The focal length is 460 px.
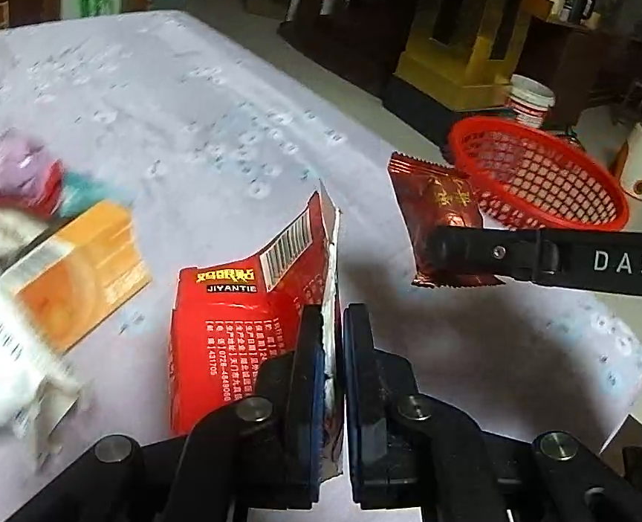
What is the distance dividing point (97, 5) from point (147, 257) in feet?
3.914

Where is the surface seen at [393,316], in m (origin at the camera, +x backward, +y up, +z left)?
(-0.281, -0.035, -0.045)

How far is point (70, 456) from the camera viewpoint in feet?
0.587

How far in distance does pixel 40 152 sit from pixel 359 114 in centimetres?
221.3

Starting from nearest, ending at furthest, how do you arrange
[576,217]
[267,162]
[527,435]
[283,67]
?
[527,435] < [267,162] < [576,217] < [283,67]

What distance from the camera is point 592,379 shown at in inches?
9.82

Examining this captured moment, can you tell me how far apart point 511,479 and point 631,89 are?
14.576 ft

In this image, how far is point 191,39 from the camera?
61.0 centimetres

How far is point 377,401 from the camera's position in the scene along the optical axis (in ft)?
0.284

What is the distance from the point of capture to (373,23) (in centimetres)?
276.7

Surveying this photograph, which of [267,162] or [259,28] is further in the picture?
[259,28]

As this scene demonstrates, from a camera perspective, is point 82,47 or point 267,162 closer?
point 267,162

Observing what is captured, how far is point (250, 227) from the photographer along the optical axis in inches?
12.71

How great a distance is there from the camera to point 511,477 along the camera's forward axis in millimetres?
68

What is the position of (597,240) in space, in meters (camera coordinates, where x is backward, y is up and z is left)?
(-0.117, 0.004, -0.081)

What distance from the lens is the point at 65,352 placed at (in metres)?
0.220

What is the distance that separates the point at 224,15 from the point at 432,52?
2.157 m
